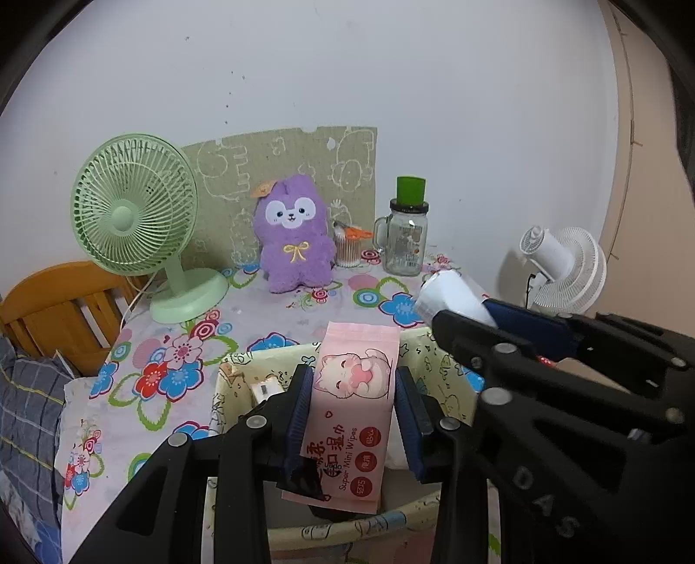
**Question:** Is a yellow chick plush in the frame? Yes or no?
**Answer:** no

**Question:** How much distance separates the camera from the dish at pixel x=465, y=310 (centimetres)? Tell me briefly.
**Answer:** I can't tell, because I don't see any dish.

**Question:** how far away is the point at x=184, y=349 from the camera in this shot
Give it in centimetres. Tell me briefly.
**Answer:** Measured from the camera, the point at x=184, y=349 is 34.8cm away.

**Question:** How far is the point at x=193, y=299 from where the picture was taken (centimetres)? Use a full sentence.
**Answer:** From the look of it, the point at x=193, y=299 is 41.7cm from the camera.

